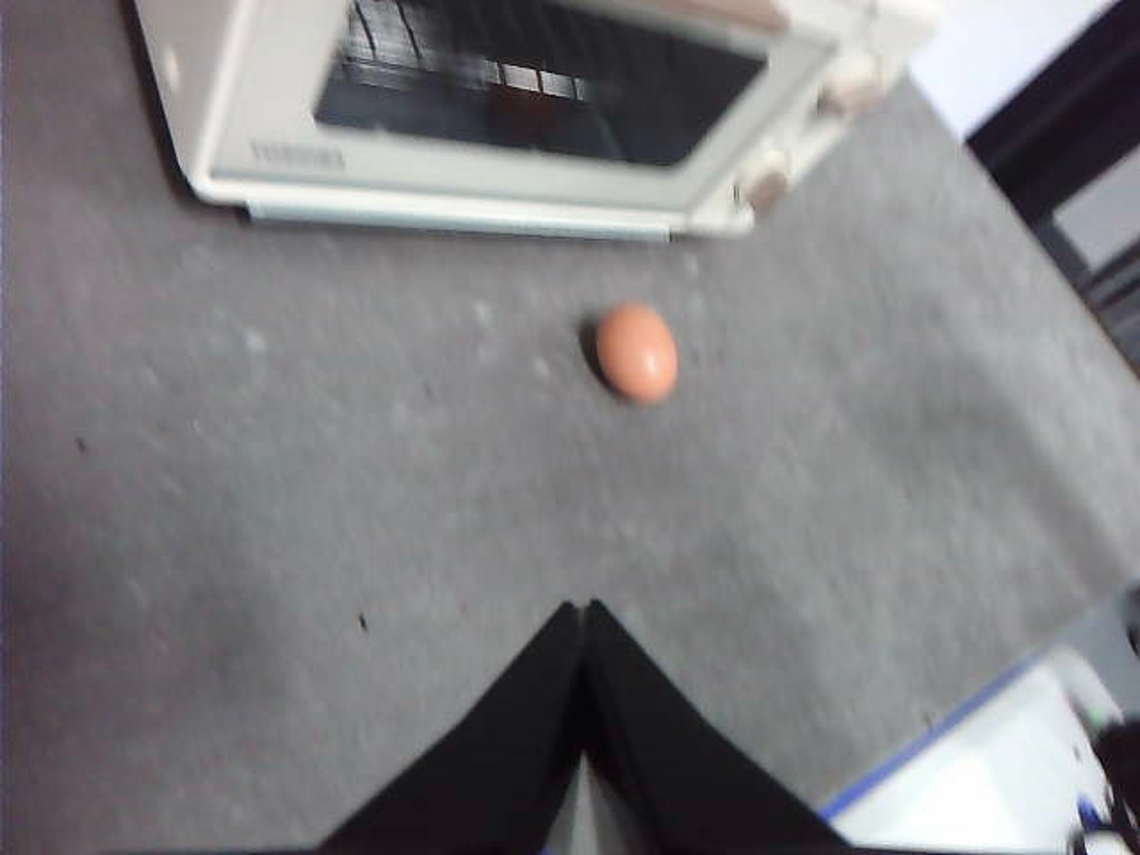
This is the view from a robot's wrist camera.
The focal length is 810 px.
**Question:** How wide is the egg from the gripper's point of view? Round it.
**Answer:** 4 cm

